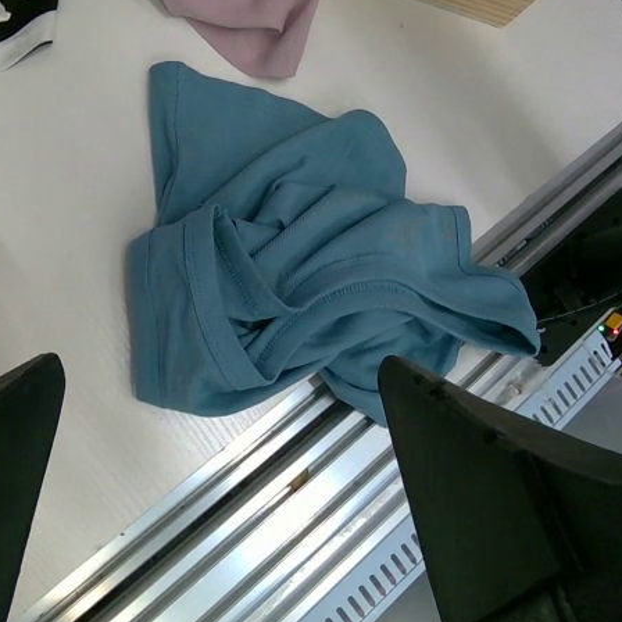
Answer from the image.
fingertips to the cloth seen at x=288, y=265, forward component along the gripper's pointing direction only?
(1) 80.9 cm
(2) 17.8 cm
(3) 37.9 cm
2
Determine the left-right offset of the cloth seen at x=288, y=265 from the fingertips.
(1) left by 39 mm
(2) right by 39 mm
2
